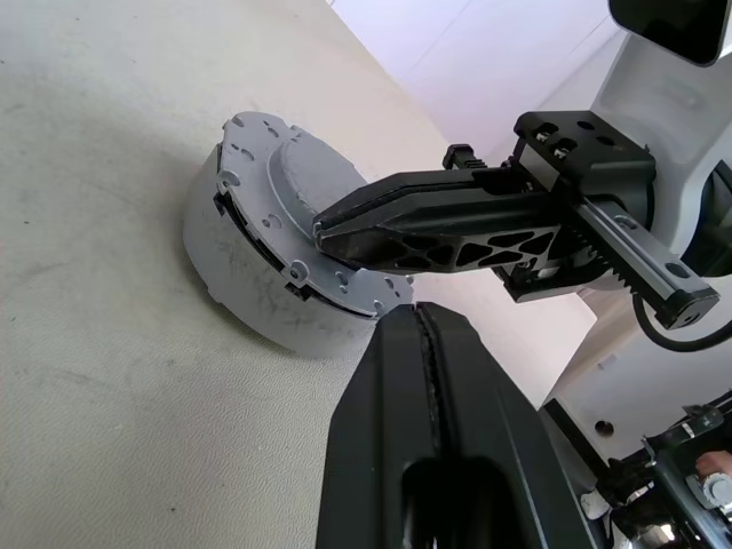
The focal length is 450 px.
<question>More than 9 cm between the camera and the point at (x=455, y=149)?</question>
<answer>yes</answer>
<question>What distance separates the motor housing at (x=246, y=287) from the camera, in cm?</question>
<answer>That's 15.0 cm.</answer>
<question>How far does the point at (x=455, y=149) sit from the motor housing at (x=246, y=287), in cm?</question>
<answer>I'd say 9.2 cm.</answer>
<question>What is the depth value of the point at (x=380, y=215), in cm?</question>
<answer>Close to 12.9 cm.</answer>
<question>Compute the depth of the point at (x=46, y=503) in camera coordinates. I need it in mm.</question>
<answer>Somewhere near 95 mm.</answer>
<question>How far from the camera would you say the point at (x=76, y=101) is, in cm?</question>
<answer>Around 17.6 cm.</answer>
